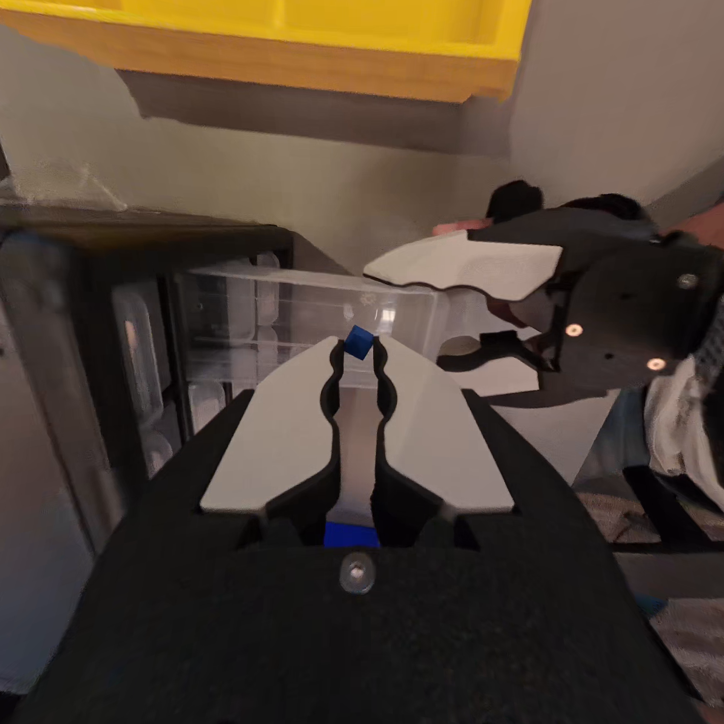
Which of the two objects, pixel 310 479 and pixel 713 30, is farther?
pixel 713 30

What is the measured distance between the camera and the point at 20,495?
103mm

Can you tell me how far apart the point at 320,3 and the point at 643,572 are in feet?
2.19

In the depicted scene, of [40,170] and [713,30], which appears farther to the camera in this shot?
[40,170]

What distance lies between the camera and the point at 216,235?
14.3 cm

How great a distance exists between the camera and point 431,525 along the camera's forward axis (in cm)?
5.9

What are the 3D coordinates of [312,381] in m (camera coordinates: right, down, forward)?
(-0.016, 0.006, 0.098)

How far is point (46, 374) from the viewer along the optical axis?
0.08m

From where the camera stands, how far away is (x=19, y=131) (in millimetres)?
250

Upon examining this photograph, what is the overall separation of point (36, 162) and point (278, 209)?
8.21 inches

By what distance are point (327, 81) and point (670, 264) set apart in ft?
0.74

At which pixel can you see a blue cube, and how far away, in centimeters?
[357, 342], 13.5 centimeters

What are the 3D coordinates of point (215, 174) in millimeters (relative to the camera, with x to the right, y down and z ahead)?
(-121, -156, 252)

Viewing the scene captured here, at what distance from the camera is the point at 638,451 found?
42.8 centimetres

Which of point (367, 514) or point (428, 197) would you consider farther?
point (367, 514)

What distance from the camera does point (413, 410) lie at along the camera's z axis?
8.7 centimetres

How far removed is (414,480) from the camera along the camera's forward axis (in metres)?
0.07

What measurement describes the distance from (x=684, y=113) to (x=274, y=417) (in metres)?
0.34
